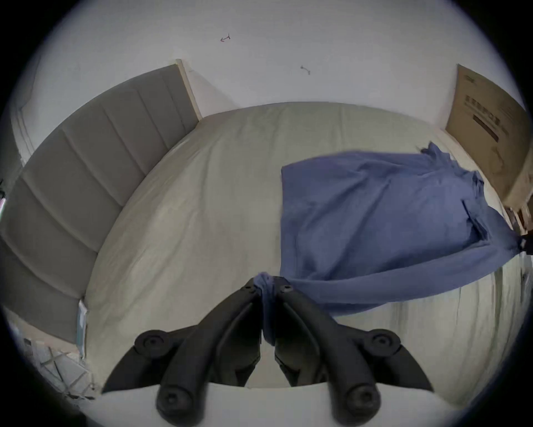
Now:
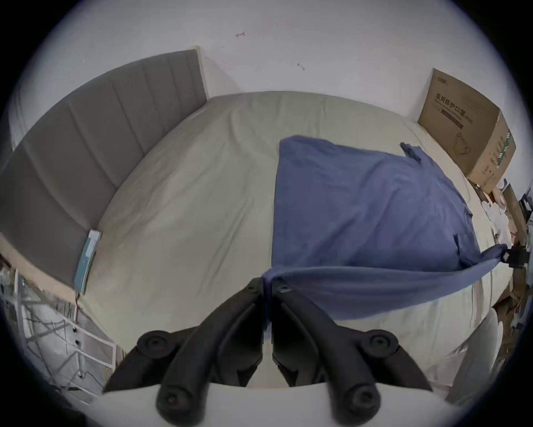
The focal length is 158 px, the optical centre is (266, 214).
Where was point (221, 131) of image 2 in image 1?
[194, 180]
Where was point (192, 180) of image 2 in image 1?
[151, 275]
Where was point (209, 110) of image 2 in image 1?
[194, 138]
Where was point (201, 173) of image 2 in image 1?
[159, 265]
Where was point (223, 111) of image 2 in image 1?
[208, 140]
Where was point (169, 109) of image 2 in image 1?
[145, 144]
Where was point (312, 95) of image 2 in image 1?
[323, 105]
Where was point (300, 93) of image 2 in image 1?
[308, 103]
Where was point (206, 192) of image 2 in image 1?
[163, 305]
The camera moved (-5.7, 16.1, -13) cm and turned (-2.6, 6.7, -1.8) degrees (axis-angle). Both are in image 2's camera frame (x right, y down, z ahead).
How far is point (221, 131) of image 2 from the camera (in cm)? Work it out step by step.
In image 1: (194, 180)
Lens distortion: too large to triangulate
Estimated depth ≈ 43.8 cm
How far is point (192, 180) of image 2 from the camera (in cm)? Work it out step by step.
In image 1: (151, 275)
Lens distortion: too large to triangulate
Estimated depth ≈ 31.5 cm
